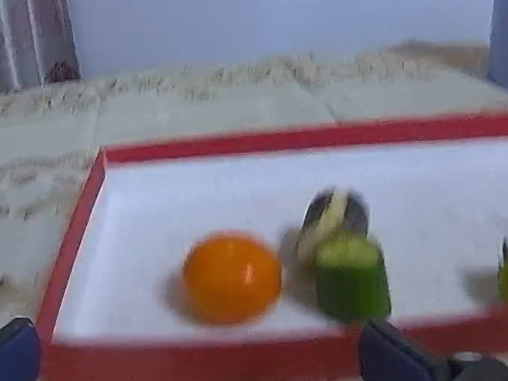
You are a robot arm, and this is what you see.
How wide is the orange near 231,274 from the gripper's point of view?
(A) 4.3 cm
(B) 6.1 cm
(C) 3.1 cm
A

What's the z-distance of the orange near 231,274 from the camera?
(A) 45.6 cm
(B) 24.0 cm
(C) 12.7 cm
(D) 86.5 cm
B

